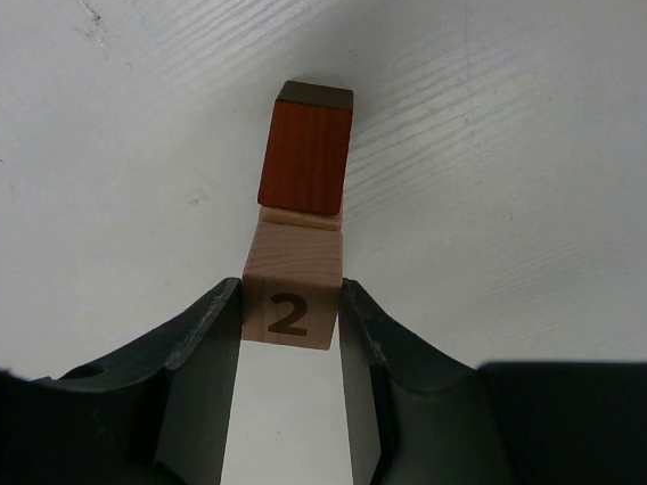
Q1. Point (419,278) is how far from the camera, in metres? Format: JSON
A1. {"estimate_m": 0.241}

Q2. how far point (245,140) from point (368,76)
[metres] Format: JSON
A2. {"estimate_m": 0.062}

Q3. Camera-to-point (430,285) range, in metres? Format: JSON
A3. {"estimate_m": 0.243}

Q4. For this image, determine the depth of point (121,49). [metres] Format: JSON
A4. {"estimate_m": 0.184}

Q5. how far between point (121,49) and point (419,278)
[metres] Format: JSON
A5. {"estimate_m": 0.180}

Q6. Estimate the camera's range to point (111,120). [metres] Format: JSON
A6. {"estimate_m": 0.202}

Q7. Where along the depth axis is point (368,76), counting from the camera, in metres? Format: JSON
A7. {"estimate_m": 0.185}

